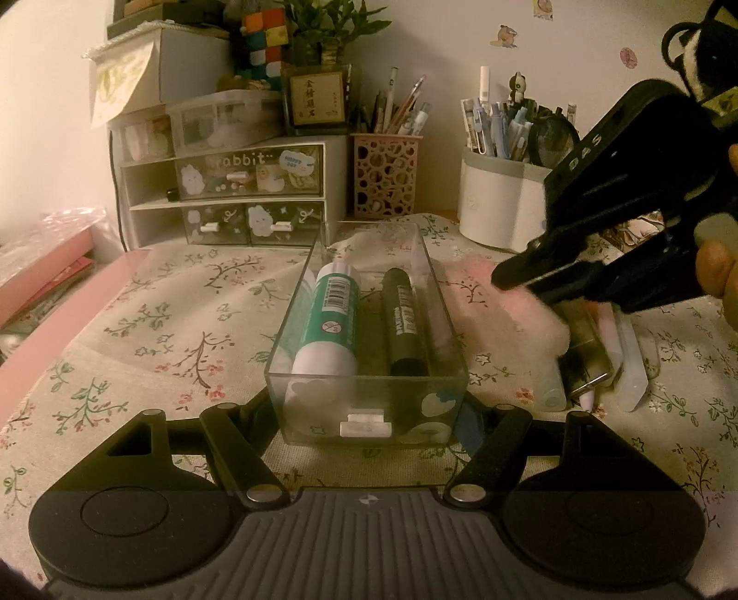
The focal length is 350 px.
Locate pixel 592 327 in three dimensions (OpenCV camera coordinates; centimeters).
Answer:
(12.7, 0.9, 16.6)

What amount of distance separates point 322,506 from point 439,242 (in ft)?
0.94

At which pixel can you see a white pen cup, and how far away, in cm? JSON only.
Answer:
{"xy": [498, 203], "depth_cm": 27.8}

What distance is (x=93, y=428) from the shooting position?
0.411ft

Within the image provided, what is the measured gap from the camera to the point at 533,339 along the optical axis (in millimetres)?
149

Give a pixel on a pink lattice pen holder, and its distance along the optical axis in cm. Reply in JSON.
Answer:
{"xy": [385, 176], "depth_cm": 34.1}

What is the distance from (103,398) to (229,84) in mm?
265

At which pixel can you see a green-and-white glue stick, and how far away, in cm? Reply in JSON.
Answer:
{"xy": [330, 323], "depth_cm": 15.1}

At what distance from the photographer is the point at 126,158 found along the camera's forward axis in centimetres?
24.4

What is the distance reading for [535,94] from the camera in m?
0.32

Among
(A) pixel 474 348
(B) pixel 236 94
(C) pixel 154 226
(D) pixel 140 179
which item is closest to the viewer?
(A) pixel 474 348

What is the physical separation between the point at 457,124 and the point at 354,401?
35.8 cm

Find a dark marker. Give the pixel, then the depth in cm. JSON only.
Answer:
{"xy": [406, 319], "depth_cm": 16.3}

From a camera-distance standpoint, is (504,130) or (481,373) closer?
(481,373)

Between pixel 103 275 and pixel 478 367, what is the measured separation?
33.5cm

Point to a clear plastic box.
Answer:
[367,393]

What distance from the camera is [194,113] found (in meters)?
0.21

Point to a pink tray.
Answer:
(38, 282)

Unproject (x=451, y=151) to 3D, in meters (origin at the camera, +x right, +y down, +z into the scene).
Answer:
(0.098, -0.188, 0.367)

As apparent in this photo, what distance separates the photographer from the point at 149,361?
0.17 m

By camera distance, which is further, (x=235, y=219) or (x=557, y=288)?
(x=235, y=219)

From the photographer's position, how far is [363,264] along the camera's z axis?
0.886 ft

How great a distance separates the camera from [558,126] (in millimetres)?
243
